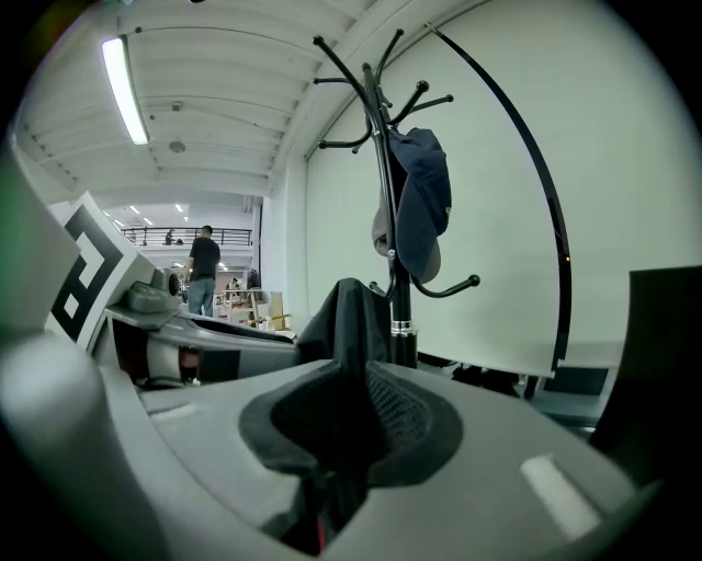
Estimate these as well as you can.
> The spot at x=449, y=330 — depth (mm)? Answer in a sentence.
From the lens, the spot at x=449, y=330 is about 540 mm away.
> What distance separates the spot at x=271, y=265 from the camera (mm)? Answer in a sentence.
The spot at x=271, y=265 has a depth from the camera of 2391 mm.
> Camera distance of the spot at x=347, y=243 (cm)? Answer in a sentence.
The spot at x=347, y=243 lies at roughly 107.2 cm from the camera.
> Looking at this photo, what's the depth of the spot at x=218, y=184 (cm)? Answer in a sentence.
The distance between the lens and the spot at x=218, y=184 is 200.2 cm.
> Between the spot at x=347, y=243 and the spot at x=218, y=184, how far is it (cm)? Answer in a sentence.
Measured in 3D, the distance from the spot at x=218, y=184 to the spot at x=347, y=243 is 263.0 cm.
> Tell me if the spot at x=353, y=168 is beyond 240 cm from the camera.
no
